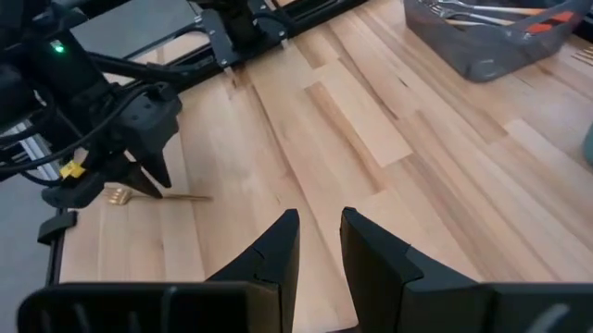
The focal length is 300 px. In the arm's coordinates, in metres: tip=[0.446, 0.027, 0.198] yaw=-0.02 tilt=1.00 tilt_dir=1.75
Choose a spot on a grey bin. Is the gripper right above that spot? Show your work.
Grey bin: at (486, 51)
Going straight down, the gripper lands at: (371, 312)
Error right in the image ≈ 0.171 m
Error up in the image ≈ 0.260 m
Image right, in the arm's axes = (cos(yaw), sin(yaw)) = (cos(-0.02), sin(-0.02)) = (1.000, -0.020)
Image up, in the arm's axes = (-sin(yaw), cos(yaw)) = (0.020, 1.000)
Move = error right · image right + error up · image up = 0.171 · (1.000, -0.020) + 0.260 · (0.020, 1.000) = (0.176, 0.257) m
Goal = tip + move = (0.446, 0.027) + (0.176, 0.257) = (0.622, 0.284) m
Length of the move = √(0.176² + 0.257²) = 0.311 m
Lined up (within 0.02 m)? 0.311 ≥ 0.02, so no
